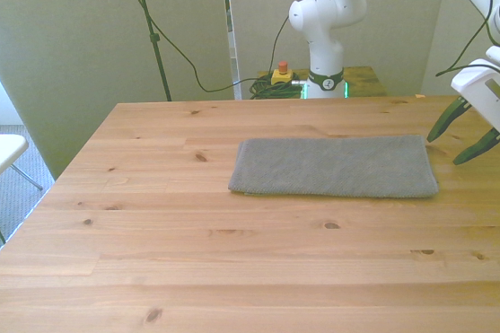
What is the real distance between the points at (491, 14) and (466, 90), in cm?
22.7
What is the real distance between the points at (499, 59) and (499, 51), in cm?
1.8
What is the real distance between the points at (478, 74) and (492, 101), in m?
0.068
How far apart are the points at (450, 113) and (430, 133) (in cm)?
5.2
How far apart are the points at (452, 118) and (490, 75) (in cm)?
9.6
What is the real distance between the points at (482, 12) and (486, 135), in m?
0.267
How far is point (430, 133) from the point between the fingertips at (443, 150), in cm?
5.0
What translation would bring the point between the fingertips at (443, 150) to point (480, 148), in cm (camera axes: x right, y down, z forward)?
6.6, -0.4, -1.2
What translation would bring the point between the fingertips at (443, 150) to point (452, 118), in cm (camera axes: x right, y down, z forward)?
-0.5, -6.2, -4.4
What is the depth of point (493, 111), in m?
0.641
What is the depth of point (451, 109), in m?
0.658
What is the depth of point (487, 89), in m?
0.620
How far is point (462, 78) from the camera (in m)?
0.620
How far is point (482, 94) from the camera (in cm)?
62.5
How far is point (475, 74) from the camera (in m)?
0.605
